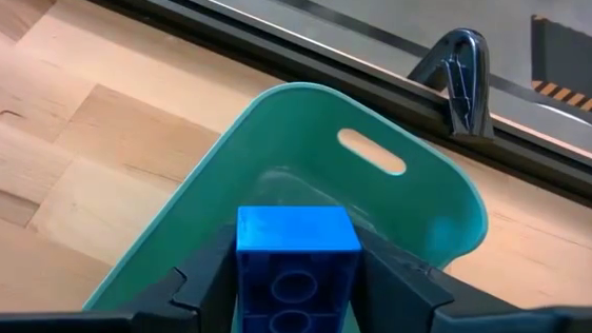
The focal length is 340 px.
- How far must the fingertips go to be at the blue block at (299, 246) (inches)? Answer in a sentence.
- The blue block at (299, 246) lies roughly 0.9 in from the fingertips.
